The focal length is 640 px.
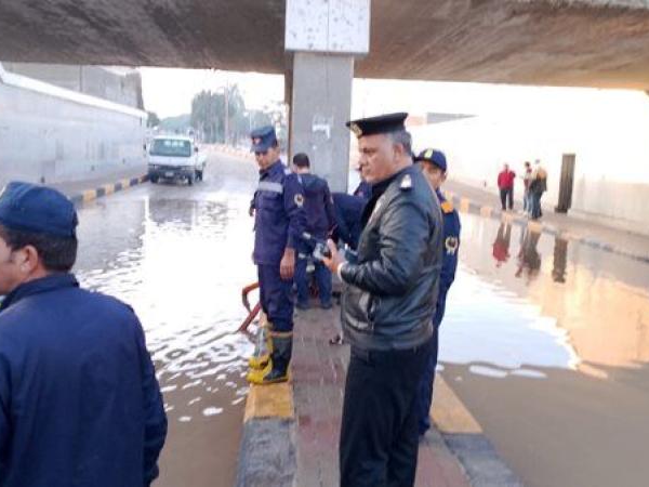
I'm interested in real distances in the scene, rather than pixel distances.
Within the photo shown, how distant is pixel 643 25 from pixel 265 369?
22.0ft

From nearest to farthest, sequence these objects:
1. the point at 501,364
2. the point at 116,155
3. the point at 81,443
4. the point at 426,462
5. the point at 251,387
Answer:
the point at 81,443
the point at 426,462
the point at 251,387
the point at 501,364
the point at 116,155

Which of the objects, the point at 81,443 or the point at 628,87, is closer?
the point at 81,443

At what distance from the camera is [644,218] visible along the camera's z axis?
54.8 feet

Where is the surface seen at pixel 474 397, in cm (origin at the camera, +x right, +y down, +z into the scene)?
(122, 125, 526)

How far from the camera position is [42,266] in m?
1.66

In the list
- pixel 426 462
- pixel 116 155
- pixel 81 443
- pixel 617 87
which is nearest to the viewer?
pixel 81 443

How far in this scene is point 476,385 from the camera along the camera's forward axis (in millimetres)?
5525

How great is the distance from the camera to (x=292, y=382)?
4.75m

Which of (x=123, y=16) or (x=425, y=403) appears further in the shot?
(x=123, y=16)

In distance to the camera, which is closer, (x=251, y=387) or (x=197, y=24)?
(x=251, y=387)

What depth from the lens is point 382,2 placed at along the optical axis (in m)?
7.35

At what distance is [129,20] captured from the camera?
870cm

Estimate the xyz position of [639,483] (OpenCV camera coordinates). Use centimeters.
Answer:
(194, 147, 399)

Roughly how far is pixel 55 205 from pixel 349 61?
598cm

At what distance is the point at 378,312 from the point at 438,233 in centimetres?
40

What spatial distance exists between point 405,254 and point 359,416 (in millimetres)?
680

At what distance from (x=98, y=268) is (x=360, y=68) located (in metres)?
6.35

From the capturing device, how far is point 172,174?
27.4m

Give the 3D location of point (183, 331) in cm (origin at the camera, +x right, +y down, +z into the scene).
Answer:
(-147, 92, 668)

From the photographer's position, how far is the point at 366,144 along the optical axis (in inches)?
103

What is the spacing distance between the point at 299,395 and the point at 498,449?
1.38 metres

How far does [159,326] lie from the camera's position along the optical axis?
6808 millimetres
